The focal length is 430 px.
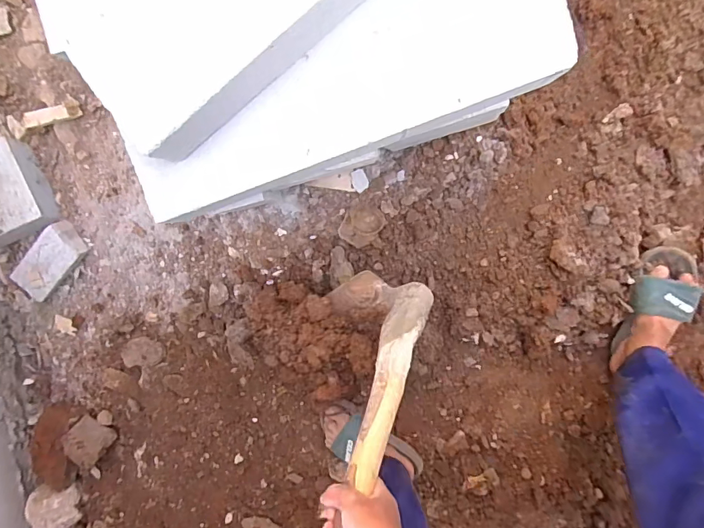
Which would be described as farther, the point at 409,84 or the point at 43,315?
the point at 43,315

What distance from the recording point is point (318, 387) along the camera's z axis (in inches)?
32.17

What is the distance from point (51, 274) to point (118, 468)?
54.7 cm

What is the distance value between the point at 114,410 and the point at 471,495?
91.1cm

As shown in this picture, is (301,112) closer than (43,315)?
Yes

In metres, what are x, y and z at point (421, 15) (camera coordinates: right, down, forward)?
(0.085, -0.312, 0.544)

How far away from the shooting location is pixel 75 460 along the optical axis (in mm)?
1045

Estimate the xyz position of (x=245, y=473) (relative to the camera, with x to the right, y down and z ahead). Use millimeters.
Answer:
(-262, 511, 1019)

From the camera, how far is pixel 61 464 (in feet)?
3.402

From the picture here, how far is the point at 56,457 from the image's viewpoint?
102.9cm

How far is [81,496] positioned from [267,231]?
88.7 cm

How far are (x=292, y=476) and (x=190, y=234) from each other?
629 millimetres

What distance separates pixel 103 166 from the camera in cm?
98.9

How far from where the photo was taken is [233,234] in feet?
3.071

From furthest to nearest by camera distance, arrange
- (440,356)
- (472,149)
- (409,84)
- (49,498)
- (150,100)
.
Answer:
(49,498) > (440,356) > (472,149) > (409,84) > (150,100)

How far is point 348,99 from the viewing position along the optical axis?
0.559 meters

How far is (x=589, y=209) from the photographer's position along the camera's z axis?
0.869 meters

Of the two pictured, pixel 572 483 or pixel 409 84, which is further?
pixel 572 483

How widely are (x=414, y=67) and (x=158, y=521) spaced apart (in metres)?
1.175

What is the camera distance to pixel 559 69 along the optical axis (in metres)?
0.551

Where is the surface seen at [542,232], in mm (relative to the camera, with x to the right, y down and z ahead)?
(381, -63, 900)

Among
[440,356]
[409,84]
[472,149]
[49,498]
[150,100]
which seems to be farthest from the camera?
[49,498]

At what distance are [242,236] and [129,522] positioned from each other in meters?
0.812
